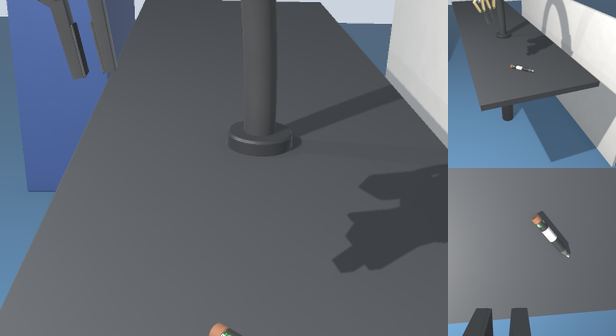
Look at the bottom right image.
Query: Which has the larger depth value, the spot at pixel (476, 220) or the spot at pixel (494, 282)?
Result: the spot at pixel (494, 282)
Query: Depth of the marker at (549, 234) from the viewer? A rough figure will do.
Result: 308 mm
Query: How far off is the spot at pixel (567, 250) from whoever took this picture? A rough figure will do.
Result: 351 mm
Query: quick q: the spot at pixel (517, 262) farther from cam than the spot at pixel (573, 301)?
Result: no
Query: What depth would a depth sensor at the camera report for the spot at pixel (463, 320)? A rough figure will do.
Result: 349 mm
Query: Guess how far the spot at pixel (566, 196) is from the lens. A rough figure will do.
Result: 306 mm
